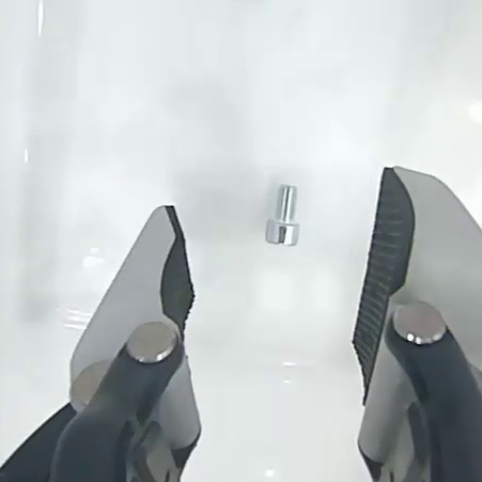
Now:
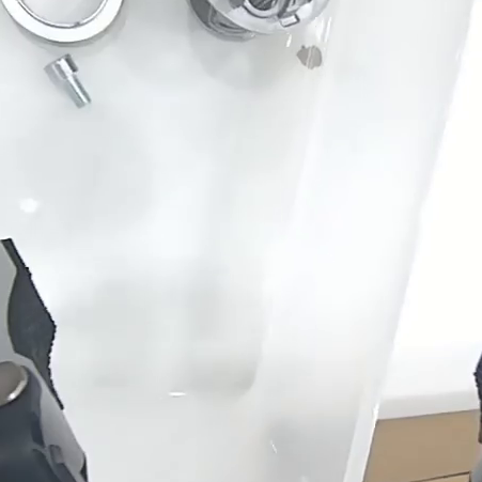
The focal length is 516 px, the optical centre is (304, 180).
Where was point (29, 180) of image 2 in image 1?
[170, 94]
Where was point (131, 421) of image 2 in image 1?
[286, 380]
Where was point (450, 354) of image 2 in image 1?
out of view
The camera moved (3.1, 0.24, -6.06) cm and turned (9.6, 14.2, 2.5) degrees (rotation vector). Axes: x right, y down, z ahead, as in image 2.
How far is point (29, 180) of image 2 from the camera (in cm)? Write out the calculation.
Same point in image 1: (170, 94)
Lens distortion: small
Without the rotation = (170, 94) rotated by (-9.6, -14.2, -2.5) degrees = (21, 187)
Parallax in x = 21 − 29 = -8 px, too small to triangulate
Depth ≈ 22.7 cm
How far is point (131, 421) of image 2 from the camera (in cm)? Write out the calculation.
Same point in image 1: (286, 380)
Lens distortion: small
Without the rotation = (286, 380) rotated by (-9.6, -14.2, -2.5) degrees = (158, 502)
Parallax in y = 502 − 421 = 81 px
Pixels from centre = 502 − 180 = 322 px
Depth = (focal length × move down − pixels from centre × move ahead) / parallax = (516 × 0.24 − 322 × (-6.06)) / 81 = (123.84 − (-1951.32)) / 81 = 2075.16 / 81 = 25.6 cm
